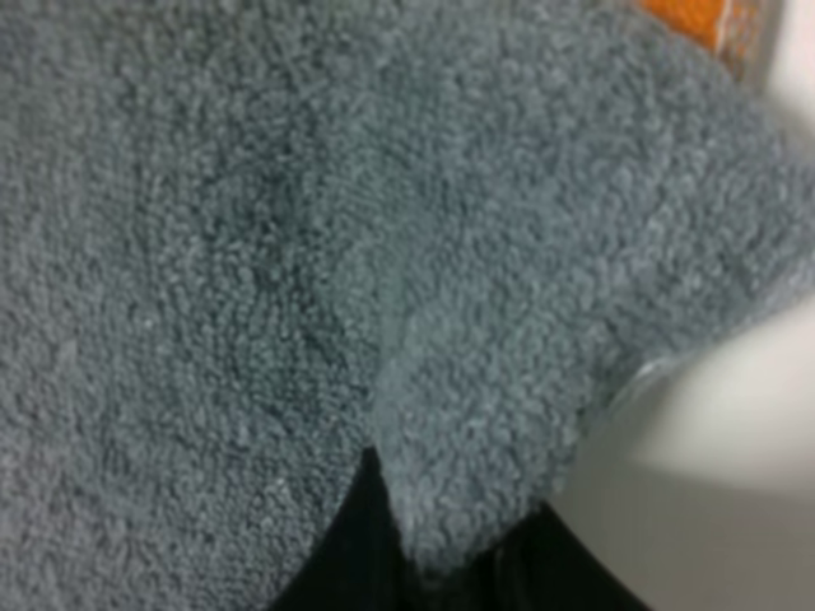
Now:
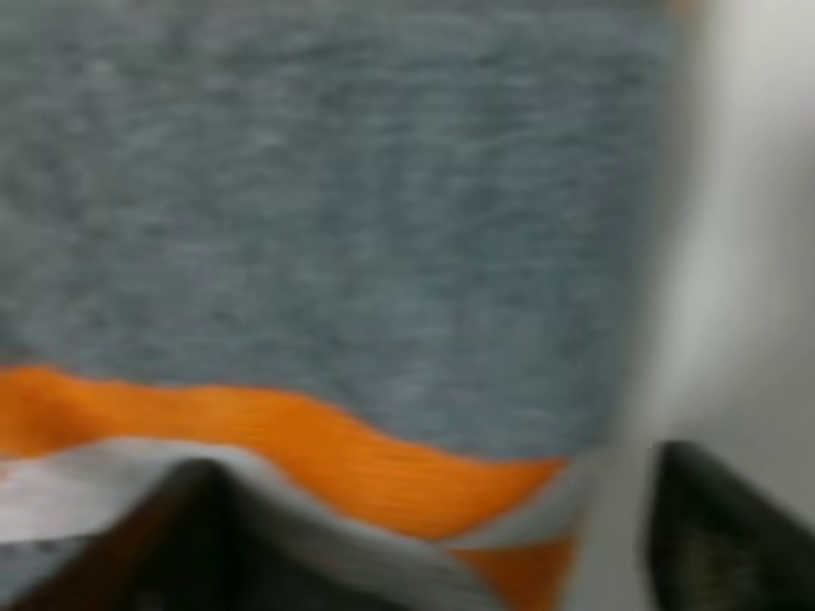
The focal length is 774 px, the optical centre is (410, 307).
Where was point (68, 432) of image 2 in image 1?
out of view
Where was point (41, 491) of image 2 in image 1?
out of view
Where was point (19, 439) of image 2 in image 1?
out of view
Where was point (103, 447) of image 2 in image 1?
out of view
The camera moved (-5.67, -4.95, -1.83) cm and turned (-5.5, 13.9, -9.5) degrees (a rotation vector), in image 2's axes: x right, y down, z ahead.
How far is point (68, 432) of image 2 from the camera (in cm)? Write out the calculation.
In image 1: out of view, so can't triangulate
Estimated depth ≈ 10.6 cm
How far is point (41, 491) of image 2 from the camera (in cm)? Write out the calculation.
In image 1: out of view, so can't triangulate
Estimated depth ≈ 10.7 cm
